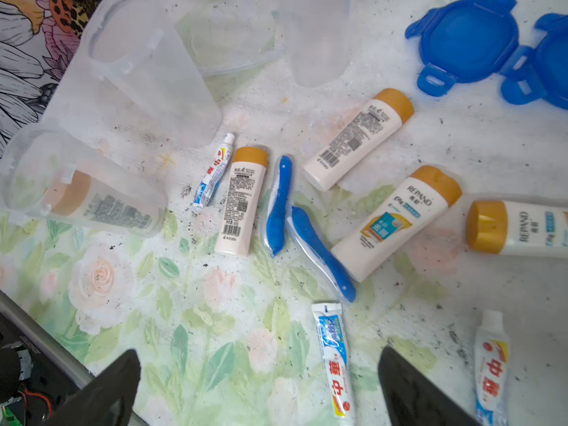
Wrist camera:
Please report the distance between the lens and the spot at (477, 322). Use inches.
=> 8.8 in
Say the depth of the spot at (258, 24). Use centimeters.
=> 34.8 cm
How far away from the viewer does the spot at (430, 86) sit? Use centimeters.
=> 27.0 cm
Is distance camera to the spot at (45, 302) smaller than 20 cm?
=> No
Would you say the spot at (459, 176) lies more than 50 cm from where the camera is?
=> No
